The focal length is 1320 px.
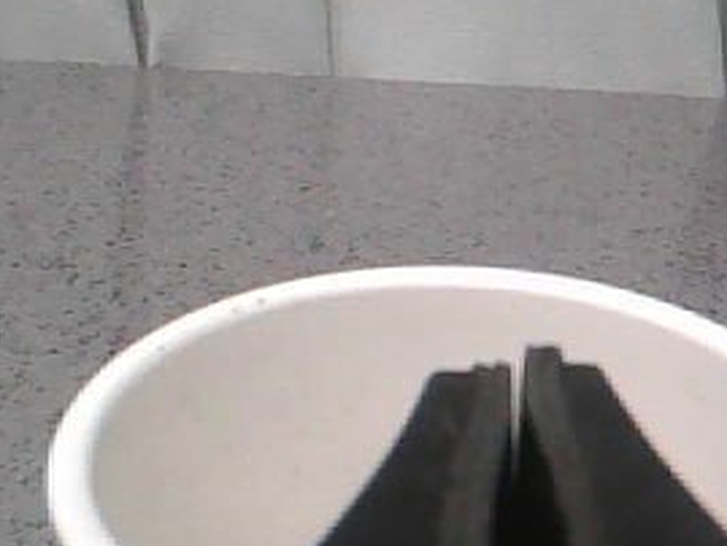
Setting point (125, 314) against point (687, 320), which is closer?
point (687, 320)

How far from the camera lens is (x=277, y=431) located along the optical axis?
0.20 meters

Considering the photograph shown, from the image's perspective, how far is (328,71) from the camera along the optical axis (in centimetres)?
63.2

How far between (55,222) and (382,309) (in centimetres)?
27.8

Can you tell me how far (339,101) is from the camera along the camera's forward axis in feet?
1.93

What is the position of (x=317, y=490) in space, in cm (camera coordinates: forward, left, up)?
(20.5, 0.7, -3.2)

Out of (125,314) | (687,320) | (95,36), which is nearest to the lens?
(687,320)

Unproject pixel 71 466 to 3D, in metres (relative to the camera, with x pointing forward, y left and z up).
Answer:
(0.156, 0.032, -0.021)

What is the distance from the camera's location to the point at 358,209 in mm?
473

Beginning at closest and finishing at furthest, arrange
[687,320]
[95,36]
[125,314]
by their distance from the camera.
[687,320]
[125,314]
[95,36]

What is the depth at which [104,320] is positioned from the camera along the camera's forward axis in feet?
1.28

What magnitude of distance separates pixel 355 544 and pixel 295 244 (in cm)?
35.8

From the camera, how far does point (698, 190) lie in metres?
0.49

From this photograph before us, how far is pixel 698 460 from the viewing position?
184mm

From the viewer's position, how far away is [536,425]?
10.6 centimetres

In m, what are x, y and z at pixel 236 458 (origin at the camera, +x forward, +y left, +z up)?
(0.194, 0.018, -0.026)

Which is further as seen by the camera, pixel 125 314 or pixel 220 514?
pixel 125 314

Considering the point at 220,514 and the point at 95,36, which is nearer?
the point at 220,514

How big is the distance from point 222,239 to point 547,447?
1.152 ft

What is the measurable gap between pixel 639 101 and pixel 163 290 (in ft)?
0.92

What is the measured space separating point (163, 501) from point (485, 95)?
44.6cm

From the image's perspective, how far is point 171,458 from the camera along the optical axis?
182 millimetres

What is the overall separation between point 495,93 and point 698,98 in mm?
96
